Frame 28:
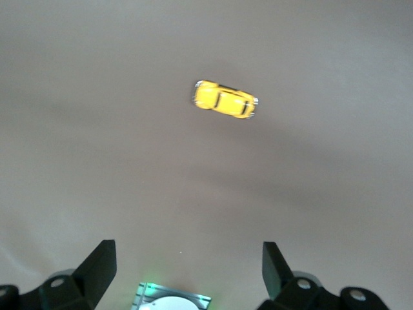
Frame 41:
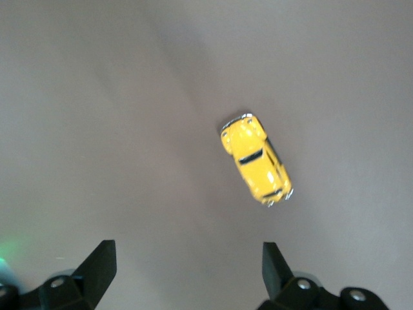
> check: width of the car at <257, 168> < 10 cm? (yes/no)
yes
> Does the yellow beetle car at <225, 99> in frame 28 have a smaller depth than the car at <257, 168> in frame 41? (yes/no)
no
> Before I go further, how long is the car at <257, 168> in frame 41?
10.8 cm
